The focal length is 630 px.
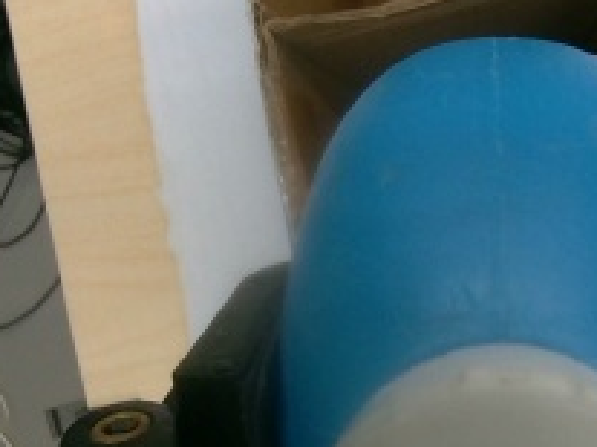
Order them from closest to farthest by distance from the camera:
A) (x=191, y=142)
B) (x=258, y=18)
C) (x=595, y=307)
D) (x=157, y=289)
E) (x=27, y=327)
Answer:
(x=595, y=307)
(x=258, y=18)
(x=191, y=142)
(x=157, y=289)
(x=27, y=327)

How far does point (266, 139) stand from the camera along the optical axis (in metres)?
0.341

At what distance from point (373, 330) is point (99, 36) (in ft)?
1.160

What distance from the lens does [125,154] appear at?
38.1 centimetres

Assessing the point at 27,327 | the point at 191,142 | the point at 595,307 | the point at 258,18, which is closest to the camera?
the point at 595,307

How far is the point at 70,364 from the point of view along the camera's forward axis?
1.172m

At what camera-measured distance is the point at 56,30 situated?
39.2 cm

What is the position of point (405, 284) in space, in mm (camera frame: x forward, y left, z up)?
(69, -12, -7)

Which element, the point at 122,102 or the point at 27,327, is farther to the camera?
the point at 27,327

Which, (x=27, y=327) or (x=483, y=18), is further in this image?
(x=27, y=327)

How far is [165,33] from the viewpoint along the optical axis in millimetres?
359

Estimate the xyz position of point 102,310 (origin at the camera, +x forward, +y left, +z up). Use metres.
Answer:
(0.393, 0.113, -0.052)

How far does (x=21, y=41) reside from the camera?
15.80 inches

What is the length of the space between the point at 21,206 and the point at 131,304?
0.883 m

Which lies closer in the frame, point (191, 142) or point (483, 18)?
point (483, 18)

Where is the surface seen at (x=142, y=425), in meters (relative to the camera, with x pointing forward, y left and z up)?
(0.071, 0.017, -0.022)

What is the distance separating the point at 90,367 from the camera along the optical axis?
397 millimetres

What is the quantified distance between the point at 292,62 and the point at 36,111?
276 mm

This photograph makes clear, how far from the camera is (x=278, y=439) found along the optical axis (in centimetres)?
7.9

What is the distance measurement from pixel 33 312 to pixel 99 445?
1.213 m

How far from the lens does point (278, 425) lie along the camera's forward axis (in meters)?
0.079

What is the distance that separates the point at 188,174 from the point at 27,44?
130 mm

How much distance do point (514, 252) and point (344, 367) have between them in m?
0.023
